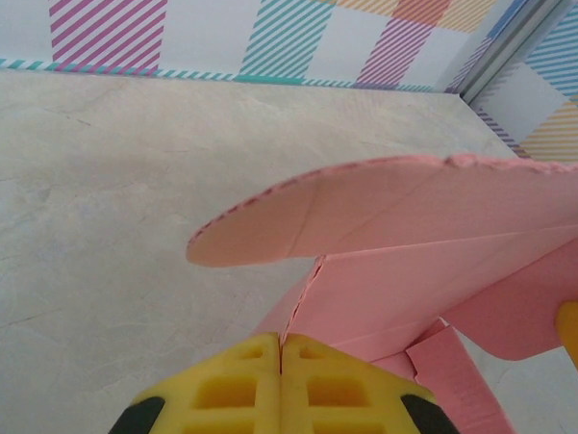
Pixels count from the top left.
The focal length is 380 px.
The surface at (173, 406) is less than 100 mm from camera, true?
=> Yes
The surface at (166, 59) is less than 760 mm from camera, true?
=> Yes
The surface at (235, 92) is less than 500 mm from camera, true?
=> Yes
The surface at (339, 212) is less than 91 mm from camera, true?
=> Yes
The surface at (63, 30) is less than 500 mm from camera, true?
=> Yes
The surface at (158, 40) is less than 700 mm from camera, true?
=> Yes
